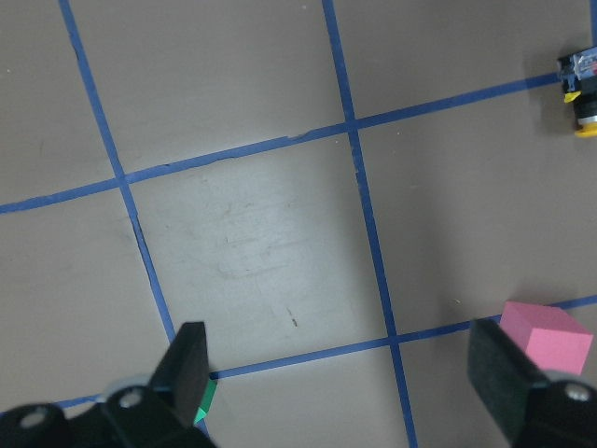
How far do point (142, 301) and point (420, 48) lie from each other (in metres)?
0.39

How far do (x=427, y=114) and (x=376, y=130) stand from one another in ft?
0.17

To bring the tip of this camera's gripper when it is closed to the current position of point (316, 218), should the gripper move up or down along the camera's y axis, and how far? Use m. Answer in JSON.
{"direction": "up", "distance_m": 0.043}

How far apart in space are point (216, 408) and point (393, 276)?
25.7 centimetres

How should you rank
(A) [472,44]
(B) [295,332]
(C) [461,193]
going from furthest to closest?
(B) [295,332] → (C) [461,193] → (A) [472,44]

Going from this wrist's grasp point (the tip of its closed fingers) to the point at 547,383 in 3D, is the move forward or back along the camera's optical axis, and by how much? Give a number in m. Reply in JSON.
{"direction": "back", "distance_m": 0.052}

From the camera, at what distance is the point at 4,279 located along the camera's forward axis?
0.47 meters

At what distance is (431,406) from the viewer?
50.3 cm

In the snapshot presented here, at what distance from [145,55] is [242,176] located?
0.15 m

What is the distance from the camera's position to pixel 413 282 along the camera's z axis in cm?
46.6

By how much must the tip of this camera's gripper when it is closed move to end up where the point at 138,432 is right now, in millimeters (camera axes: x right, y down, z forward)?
(-44, 3, -74)

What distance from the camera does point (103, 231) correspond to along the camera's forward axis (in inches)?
18.08

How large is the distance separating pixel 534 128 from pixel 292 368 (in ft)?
1.17

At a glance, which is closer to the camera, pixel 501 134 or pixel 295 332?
pixel 501 134

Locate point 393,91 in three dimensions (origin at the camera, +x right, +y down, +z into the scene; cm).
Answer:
(8.3, -12.6, 41.9)

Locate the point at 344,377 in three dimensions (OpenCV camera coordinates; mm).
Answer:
(44, 176, 496)

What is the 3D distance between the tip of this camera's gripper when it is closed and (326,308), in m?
0.32

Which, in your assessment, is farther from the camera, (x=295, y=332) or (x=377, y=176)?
(x=295, y=332)

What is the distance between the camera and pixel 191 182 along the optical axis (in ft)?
1.46

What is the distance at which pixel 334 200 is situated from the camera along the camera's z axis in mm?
446

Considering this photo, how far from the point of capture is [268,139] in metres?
0.43

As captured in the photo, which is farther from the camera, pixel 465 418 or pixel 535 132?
pixel 465 418

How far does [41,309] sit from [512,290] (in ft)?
1.69

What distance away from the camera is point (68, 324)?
1.596 ft

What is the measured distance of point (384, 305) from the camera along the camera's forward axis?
1.552 ft

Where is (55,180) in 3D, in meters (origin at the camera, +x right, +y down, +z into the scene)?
(-0.258, -0.043, 0.447)

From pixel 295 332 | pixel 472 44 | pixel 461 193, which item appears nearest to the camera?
pixel 472 44
